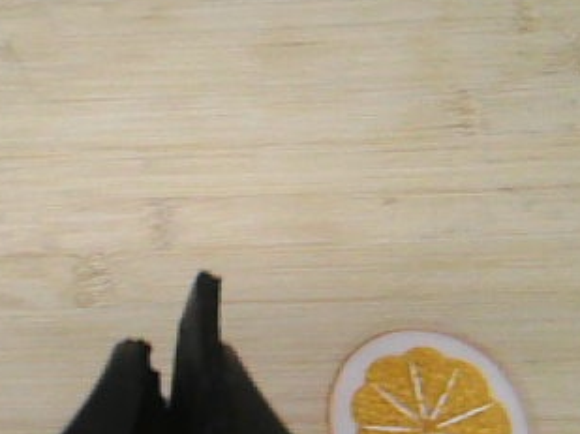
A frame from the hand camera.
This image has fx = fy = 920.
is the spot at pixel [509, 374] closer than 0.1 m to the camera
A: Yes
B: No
B
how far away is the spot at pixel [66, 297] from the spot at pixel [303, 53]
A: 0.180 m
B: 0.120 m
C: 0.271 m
B
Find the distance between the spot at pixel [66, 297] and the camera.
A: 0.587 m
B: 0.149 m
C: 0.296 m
C
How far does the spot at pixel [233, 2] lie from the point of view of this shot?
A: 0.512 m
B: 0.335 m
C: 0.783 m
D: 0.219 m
B
